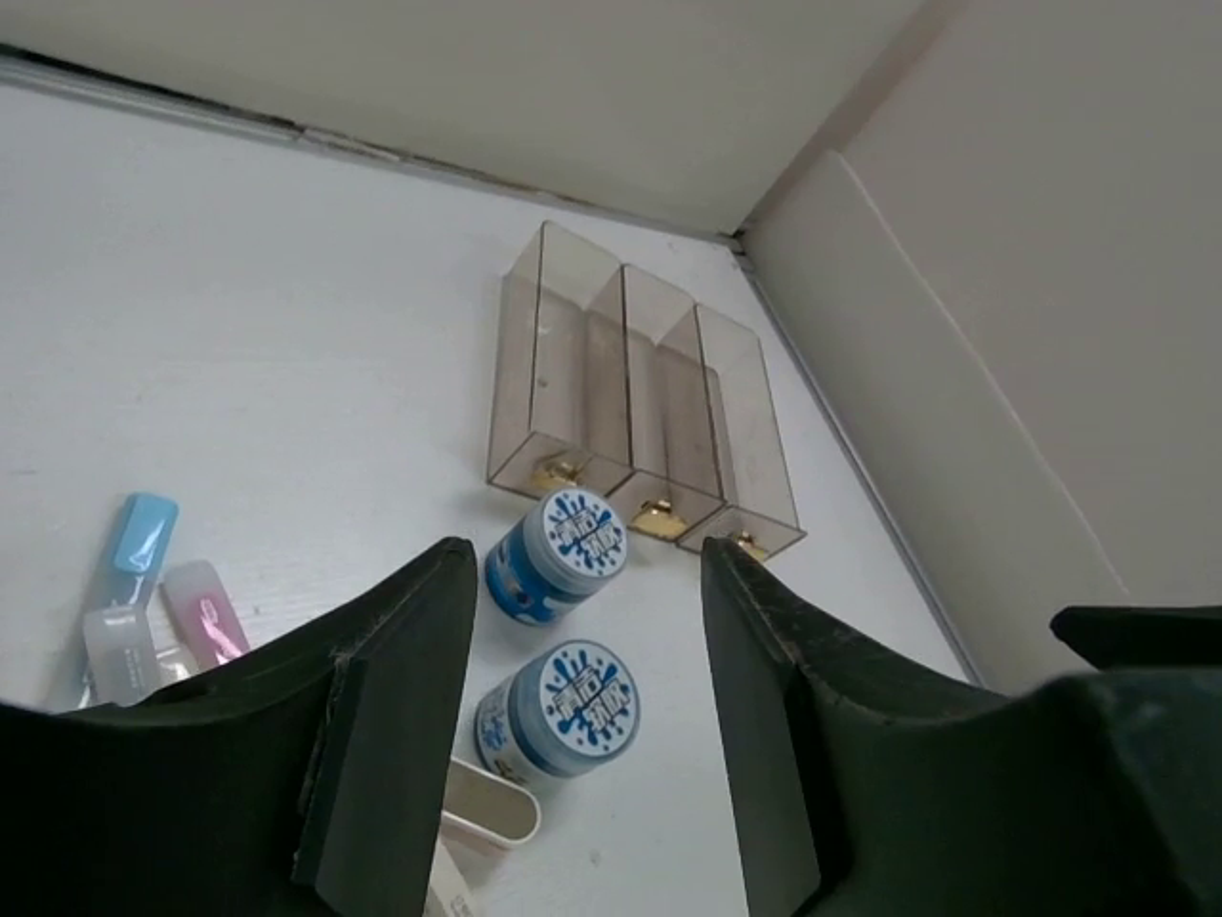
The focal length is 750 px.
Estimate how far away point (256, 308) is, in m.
0.474
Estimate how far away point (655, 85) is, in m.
0.706
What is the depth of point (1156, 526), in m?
0.667
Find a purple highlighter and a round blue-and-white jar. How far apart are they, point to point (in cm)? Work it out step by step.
Purple highlighter: at (201, 610), depth ≈ 35.2 cm
Round blue-and-white jar: at (562, 717), depth ≈ 36.8 cm
Gap in the image plane ≈ 17.9 cm
Depth gap = 36.8 − 35.2 = 1.6 cm
Distance = √(gap in the image plane² + depth gap²) = √(17.9² + 1.6²) = 18.0 cm
